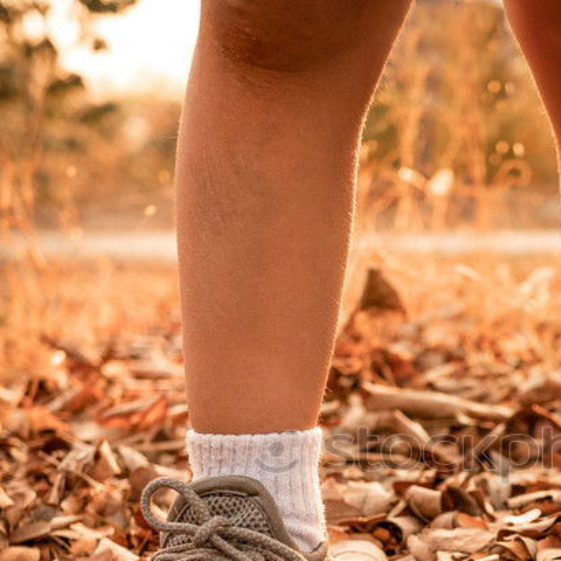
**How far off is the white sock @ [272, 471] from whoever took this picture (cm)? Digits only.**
77.9

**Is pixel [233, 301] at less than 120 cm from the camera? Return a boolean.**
True

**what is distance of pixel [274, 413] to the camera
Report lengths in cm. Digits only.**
77.6

